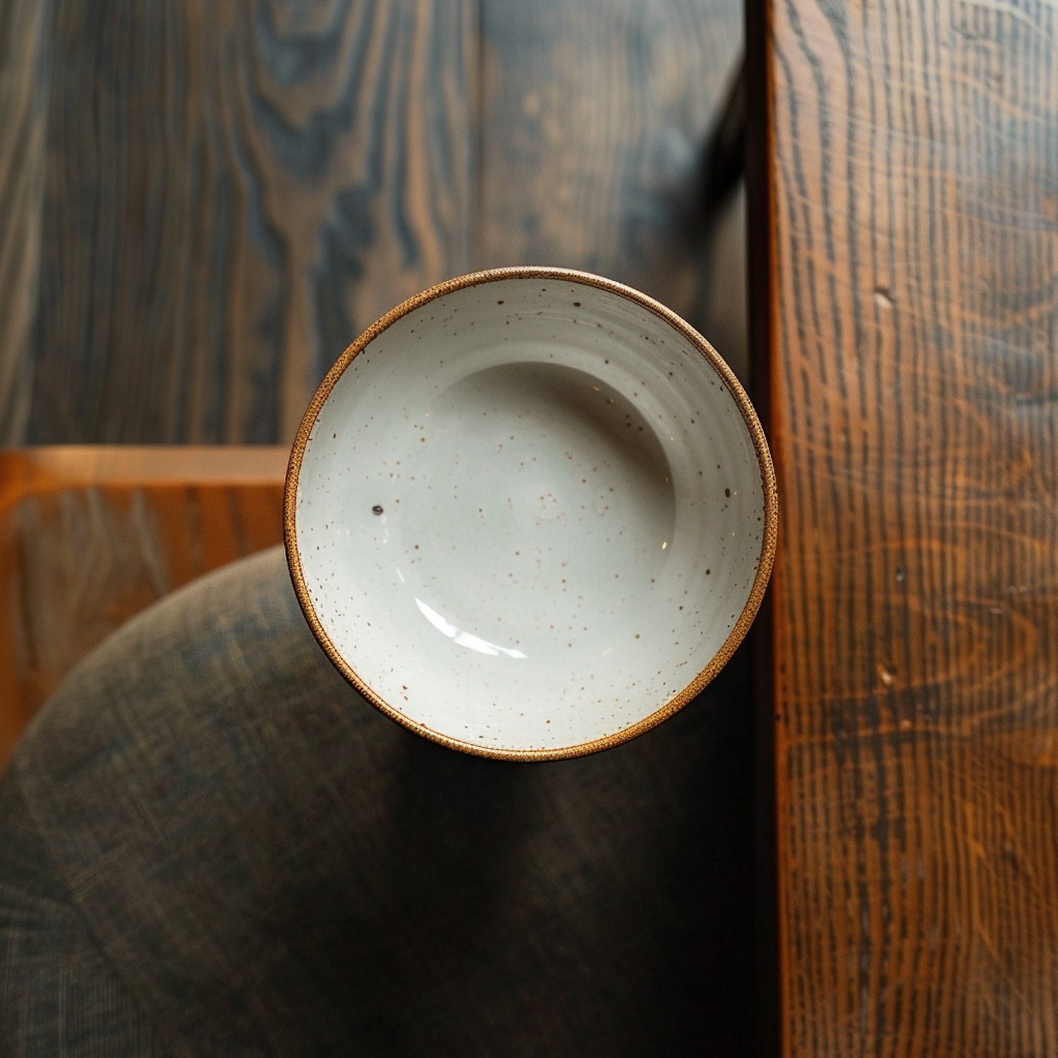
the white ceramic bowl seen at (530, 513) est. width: 157 mm
